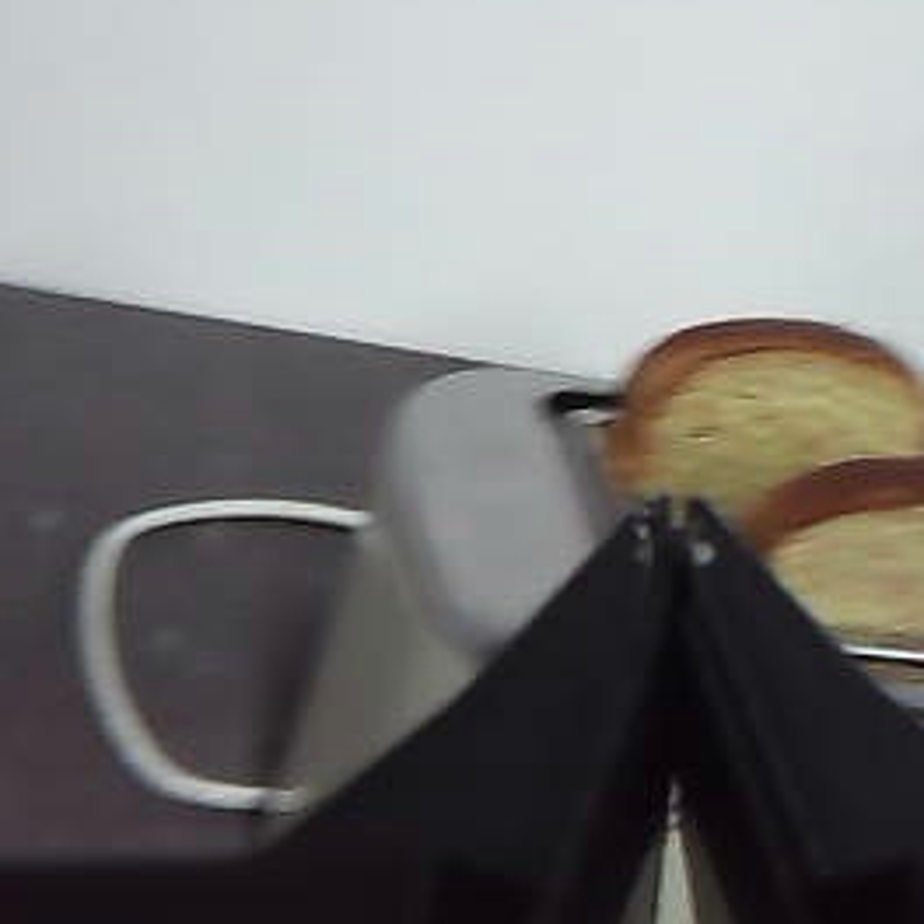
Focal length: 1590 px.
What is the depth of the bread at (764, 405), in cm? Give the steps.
Physical span ≈ 9.1 cm
Edges: (607, 468), (894, 354)
Apparent span = sqrt((894 - 607)^2 + (468 - 354)^2) = 309 px
Distance from the camera = focal length * physical span / apparent span = 1590 * 9.1 / 309 = 46.8 cm
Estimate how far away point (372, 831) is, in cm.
8.1
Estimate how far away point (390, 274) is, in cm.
86.4
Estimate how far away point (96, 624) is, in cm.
58.6
